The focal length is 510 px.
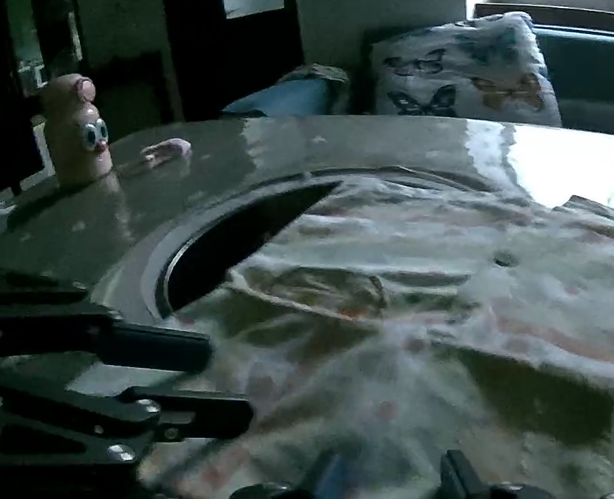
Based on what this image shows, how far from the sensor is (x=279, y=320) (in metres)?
0.245

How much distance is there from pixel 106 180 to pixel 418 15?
1688 millimetres

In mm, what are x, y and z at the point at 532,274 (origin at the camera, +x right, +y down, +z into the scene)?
(126, 11, 263)

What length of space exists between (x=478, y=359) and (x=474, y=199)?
0.686 feet

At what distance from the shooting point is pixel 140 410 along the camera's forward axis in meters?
0.160

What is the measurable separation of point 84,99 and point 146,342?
51.5 centimetres

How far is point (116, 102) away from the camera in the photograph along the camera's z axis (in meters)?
3.001

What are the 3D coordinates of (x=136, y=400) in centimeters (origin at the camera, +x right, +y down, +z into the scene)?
(-6.3, 5.1, 16.9)

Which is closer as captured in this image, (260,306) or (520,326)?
(520,326)

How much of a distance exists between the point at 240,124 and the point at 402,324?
0.560m

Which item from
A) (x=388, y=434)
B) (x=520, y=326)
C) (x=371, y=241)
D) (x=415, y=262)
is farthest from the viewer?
(x=371, y=241)

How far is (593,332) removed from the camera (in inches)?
8.31

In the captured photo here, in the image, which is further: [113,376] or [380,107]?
[380,107]

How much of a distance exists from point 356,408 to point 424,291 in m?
0.108

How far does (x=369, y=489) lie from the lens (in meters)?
0.151

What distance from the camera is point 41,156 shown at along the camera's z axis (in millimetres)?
4267

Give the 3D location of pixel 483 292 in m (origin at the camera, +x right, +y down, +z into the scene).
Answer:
(0.092, 0.021, 0.253)

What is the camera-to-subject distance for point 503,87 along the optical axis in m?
1.500

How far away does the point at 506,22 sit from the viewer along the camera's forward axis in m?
1.537

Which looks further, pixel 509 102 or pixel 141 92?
pixel 141 92

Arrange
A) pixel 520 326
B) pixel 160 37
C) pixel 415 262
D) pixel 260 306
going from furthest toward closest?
pixel 160 37 > pixel 415 262 > pixel 260 306 > pixel 520 326

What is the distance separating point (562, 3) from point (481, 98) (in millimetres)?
1098

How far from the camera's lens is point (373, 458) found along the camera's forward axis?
0.160 m
